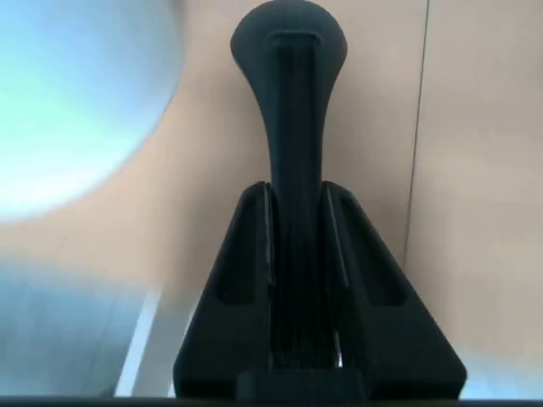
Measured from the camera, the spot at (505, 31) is twenty centimetres away.
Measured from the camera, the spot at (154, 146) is nineteen centimetres away.
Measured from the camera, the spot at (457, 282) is fifteen centimetres away.
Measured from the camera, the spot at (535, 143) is seventeen centimetres away.
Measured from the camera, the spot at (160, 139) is nineteen centimetres away.
